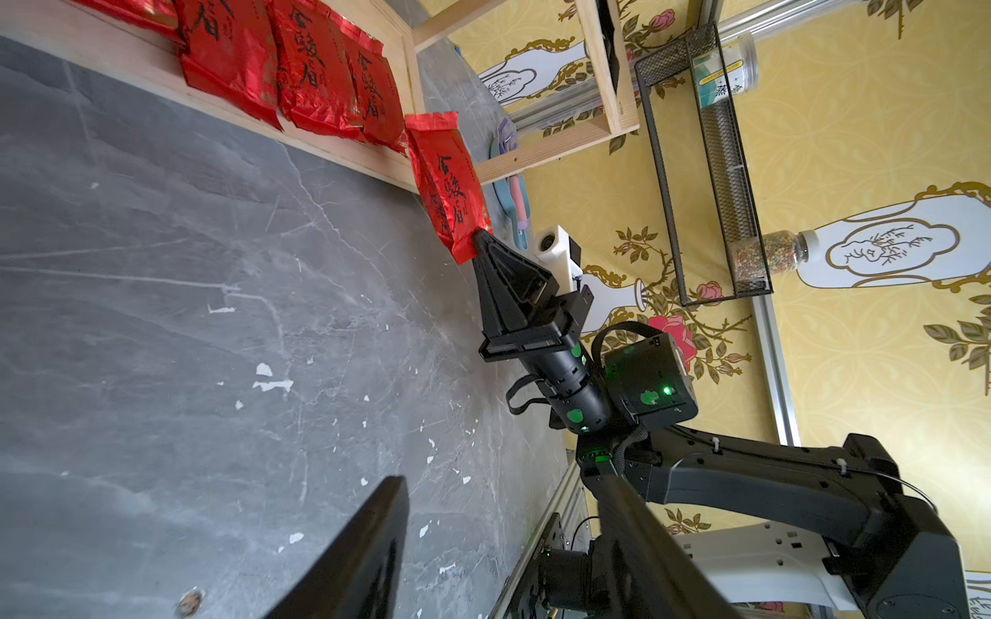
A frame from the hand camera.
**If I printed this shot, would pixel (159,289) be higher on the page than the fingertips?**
yes

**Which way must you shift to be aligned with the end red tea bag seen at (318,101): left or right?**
left

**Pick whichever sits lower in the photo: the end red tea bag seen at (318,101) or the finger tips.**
the finger tips

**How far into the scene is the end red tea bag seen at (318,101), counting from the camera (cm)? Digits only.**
22.1

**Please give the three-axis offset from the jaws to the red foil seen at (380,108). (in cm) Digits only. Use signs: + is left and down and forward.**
(9.4, -9.1, 25.0)

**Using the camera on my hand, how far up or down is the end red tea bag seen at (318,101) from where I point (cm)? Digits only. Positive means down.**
-9.4

